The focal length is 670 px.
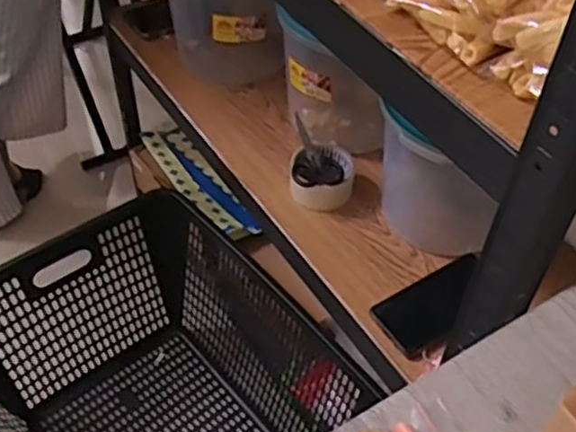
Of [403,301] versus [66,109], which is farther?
[66,109]

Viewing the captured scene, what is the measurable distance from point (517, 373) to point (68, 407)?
3.480ft

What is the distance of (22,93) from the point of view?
160.8 centimetres

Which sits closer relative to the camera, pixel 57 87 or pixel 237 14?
pixel 237 14

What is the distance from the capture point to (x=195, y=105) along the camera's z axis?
1122 millimetres

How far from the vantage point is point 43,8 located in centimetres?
154.5

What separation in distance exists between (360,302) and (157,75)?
0.60 meters

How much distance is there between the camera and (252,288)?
1.22 metres

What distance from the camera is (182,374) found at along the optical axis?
4.424ft

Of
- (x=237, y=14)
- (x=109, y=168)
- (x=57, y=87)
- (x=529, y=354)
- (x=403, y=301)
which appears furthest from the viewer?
(x=109, y=168)

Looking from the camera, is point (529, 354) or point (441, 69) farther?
point (441, 69)

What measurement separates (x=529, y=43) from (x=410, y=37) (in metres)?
0.11

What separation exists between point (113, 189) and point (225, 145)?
0.92 meters

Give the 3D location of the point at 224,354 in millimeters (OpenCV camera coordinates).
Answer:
(-126, 277, 1351)

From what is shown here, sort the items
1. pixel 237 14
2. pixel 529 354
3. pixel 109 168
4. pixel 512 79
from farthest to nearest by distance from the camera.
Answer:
pixel 109 168
pixel 237 14
pixel 512 79
pixel 529 354

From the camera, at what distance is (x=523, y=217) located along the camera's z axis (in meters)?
0.47

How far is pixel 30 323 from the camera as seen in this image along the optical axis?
1190 millimetres

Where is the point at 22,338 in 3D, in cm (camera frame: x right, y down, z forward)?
(-45.3, 21.1, 119.2)

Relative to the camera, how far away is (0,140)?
1631 mm

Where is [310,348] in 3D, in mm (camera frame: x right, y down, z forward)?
(39, 227, 1151)

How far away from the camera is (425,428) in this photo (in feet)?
1.32

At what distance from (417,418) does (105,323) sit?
995 mm

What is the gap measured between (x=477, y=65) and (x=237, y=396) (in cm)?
96.8
